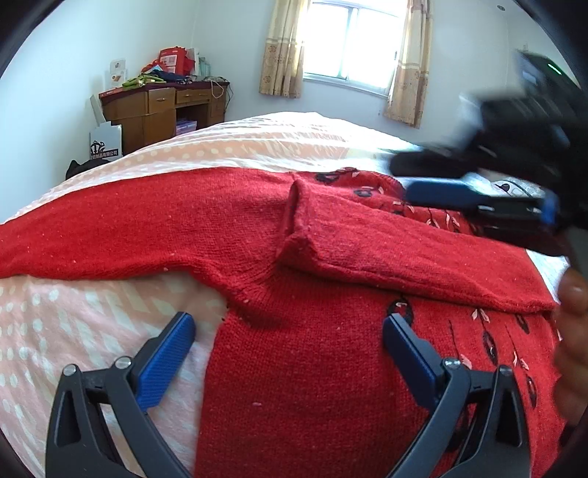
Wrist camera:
Query: I need to know if the spot at pixel <419, 273> is closer than 0.06 m to the camera.
(A) Yes (B) No
Result: (B) No
Query: Could you check if the sleeve located at <404, 254> is closer to the camera than 0.07 m?
(A) Yes (B) No
Result: (B) No
Query: What's the z-distance of the red knitted sweater located at <301, 368> from the camera?
(A) 0.083 m (B) 0.174 m
Result: (A) 0.083 m
Query: What depth does the camera see the spot at pixel <340, 400> at?
(A) 0.159 m (B) 0.074 m
Result: (B) 0.074 m
Query: depth from camera for the spot at pixel <443, 302>
(A) 0.238 m (B) 0.120 m
Result: (B) 0.120 m
Query: How far is the sleeve located at <404, 254> to the spot at pixel <474, 313>?
(A) 0.072 m (B) 0.035 m (C) 0.145 m (D) 0.018 m
Result: (A) 0.072 m
